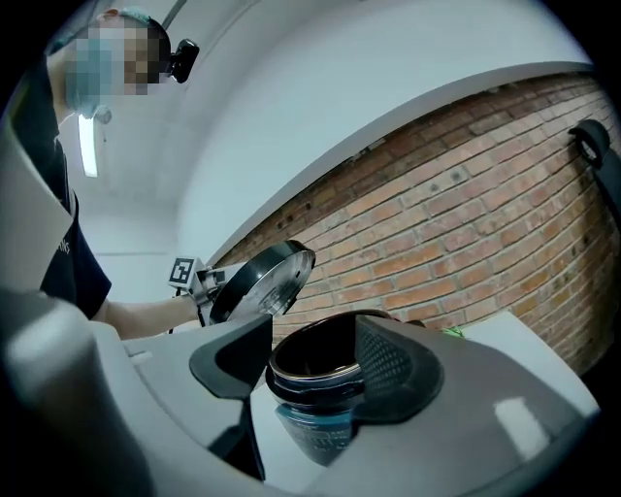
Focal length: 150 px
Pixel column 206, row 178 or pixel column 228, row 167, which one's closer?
Going with pixel column 228, row 167.
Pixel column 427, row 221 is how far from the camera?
It's roughly 37.9 centimetres from the lens.
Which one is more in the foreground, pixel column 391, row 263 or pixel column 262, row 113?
Pixel column 391, row 263 is in front.
